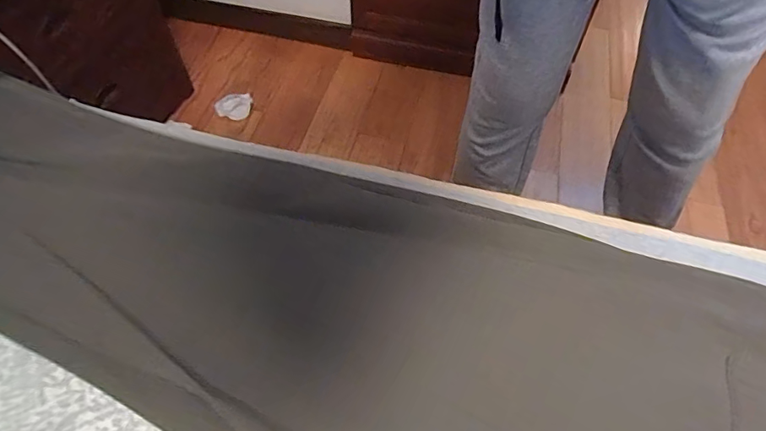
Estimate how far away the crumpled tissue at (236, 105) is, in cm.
126.4
